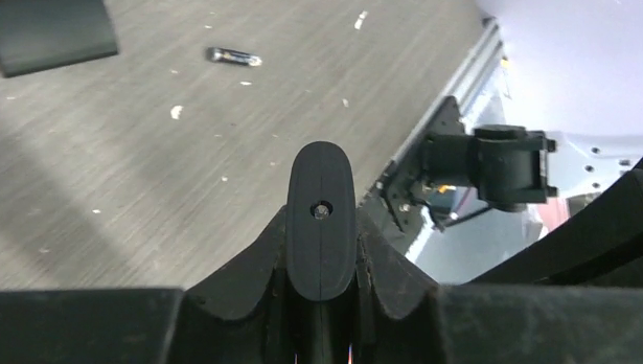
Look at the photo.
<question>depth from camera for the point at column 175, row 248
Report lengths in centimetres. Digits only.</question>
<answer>32.0</answer>
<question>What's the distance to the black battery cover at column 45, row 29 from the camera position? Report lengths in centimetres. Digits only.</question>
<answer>24.2</answer>
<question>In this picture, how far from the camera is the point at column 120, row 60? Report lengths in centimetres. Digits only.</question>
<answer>28.0</answer>
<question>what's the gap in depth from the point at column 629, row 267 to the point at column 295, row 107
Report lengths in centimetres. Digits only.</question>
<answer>24.9</answer>
